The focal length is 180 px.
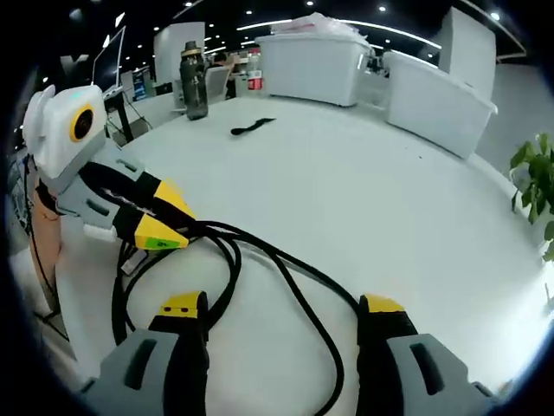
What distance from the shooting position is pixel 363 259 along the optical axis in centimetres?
14.3

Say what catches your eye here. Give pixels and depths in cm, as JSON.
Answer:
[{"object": "small dark Velcro strap", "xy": [251, 127], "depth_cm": 35.3}, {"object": "bottle", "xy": [193, 81], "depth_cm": 36.7}]

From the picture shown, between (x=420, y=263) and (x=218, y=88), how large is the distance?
1.795 metres

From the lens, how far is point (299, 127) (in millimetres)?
367

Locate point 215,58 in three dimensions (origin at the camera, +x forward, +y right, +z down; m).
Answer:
(2.138, -1.199, -2.512)

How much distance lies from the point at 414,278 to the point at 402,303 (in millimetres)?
30

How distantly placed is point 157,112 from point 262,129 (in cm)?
177.8

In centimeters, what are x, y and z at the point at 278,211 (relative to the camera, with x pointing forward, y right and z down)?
(18.2, -0.8, 0.4)

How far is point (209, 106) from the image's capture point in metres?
0.570

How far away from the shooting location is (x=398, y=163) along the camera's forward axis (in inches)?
10.96

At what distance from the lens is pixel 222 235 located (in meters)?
0.153

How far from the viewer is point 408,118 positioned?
0.424 m

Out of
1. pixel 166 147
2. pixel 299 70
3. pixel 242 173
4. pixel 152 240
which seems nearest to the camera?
pixel 152 240

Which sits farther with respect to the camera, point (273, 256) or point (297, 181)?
point (297, 181)

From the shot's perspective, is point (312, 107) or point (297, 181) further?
point (312, 107)

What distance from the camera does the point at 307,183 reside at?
0.718 ft

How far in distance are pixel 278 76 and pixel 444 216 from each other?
0.704m

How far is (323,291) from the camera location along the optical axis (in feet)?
0.406
